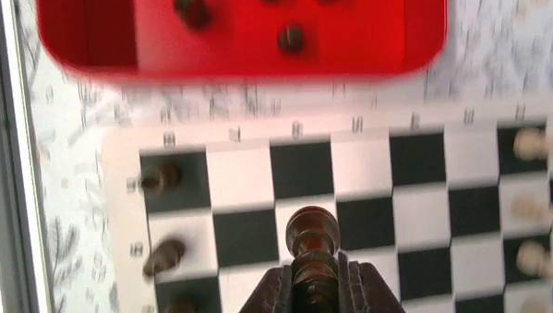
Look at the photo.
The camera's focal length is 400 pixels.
Question: For this image, determine the depth of the spot at pixel (410, 234). In meters, please. Answer in a sentence.
Answer: The spot at pixel (410, 234) is at a depth of 0.248 metres.

Question: How far off is the spot at pixel (476, 290) from whoever took this picture in meters? Answer in a sentence.
Answer: From the lens, the spot at pixel (476, 290) is about 0.253 metres away.

Question: Is the spot at pixel (325, 258) further back in the scene than the red tray at (105, 14)?
Answer: no

Question: Please tell me the depth of the spot at pixel (88, 276) as seen from the camera. In meters, please. Answer in a sentence.
Answer: The depth of the spot at pixel (88, 276) is 0.239 metres.

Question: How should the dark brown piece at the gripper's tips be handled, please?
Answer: Grip it gently and keep it upright.

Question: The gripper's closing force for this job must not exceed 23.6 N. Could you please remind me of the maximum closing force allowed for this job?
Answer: The maximum closing force allowed is 23.6 N.

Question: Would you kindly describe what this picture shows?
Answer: A gripper holds a dark brown game piece over a black and white checkered board with other pieces along its sides, and a red tray sits behind it on a patterned surface.

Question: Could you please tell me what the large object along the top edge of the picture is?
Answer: It is a red tray with a few small dark pieces in it.

